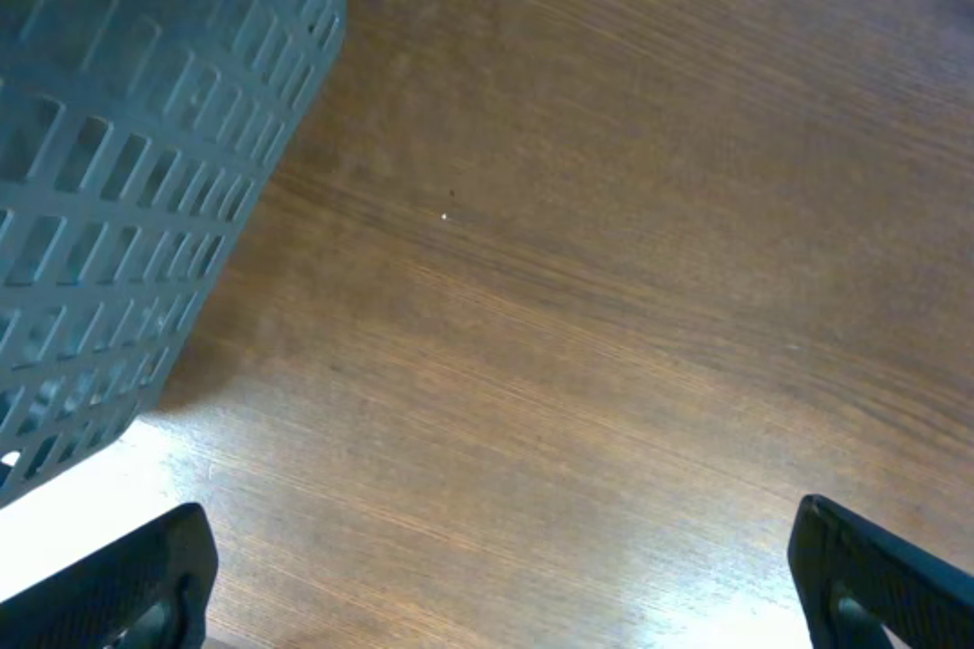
Q1. Is 10 cm more than the distance from the fingertips to the dark grey lattice basket seen at (118,107)?
A1. no

